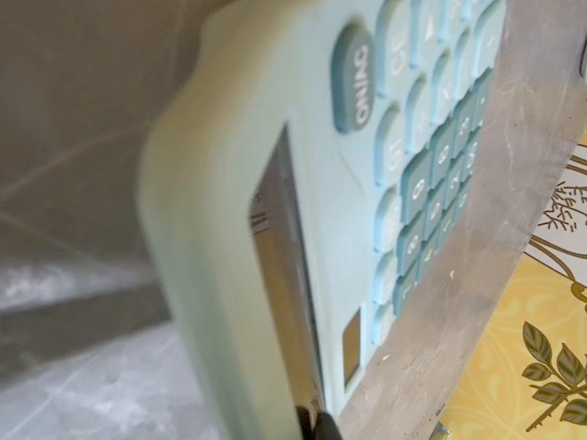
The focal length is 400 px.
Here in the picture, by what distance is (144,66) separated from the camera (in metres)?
0.071

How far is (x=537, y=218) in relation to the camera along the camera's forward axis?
1.254ft

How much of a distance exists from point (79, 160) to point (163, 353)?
57 mm

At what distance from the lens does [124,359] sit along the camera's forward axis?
9.9cm

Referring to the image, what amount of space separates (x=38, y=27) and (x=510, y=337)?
1.835ft

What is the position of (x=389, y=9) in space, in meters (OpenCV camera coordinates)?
(0.018, -0.037, 0.075)

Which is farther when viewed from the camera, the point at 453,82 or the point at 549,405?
the point at 549,405

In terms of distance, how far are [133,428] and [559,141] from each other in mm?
342

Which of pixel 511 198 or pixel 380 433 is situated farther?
pixel 380 433

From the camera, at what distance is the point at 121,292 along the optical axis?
0.089 m

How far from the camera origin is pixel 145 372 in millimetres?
106

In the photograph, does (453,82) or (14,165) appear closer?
(14,165)

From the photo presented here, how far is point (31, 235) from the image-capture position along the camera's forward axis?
0.070 metres

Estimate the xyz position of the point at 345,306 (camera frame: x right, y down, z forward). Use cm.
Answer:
(1.3, 2.0, 10.4)

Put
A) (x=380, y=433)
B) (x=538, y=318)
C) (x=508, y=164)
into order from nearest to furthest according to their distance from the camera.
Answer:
(x=508, y=164)
(x=380, y=433)
(x=538, y=318)

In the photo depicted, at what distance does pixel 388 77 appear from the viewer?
8.2cm

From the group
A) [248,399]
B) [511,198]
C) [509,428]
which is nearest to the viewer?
[248,399]

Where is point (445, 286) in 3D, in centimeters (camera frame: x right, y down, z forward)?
(9.7, 3.9, 26.7)

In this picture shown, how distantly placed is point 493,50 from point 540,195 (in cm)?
26.5

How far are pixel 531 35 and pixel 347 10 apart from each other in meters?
0.173

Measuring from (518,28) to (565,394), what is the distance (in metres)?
0.439

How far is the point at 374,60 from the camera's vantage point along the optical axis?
3.03 inches

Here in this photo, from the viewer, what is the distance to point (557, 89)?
261 mm
